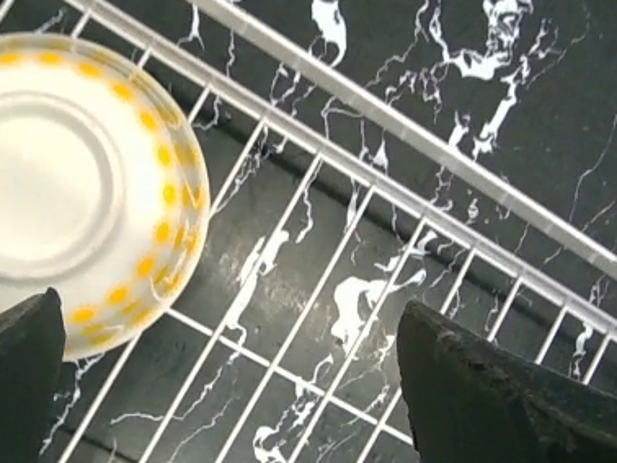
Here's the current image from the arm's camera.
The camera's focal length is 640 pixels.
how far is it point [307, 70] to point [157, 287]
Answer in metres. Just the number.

0.087

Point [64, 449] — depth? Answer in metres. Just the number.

0.273

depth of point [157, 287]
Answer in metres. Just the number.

0.214

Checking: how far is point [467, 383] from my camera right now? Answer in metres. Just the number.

0.104

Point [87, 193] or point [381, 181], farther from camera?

point [381, 181]

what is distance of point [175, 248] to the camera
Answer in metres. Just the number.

0.212

